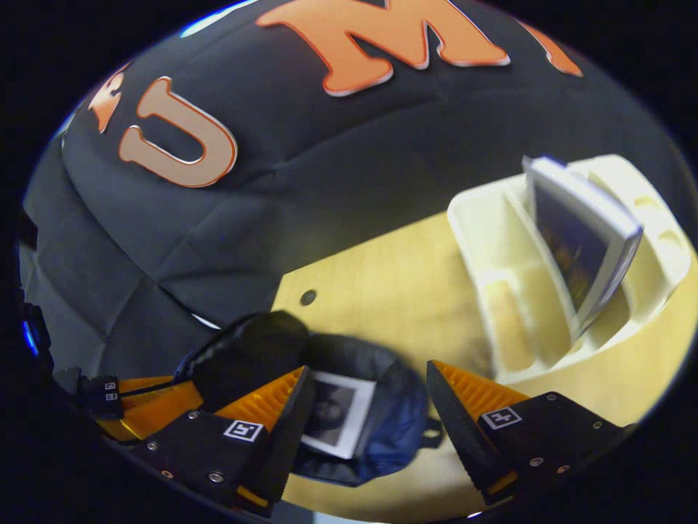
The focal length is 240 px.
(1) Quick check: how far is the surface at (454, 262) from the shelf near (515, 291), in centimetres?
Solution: approx 15 cm
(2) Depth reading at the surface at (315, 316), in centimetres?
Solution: It's 54 cm away.
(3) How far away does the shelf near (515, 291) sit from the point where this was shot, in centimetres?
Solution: 31 cm from the camera.
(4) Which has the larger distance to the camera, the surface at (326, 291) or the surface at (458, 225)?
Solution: It would be the surface at (326, 291).
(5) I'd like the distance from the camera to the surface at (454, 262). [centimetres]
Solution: Its depth is about 43 cm.
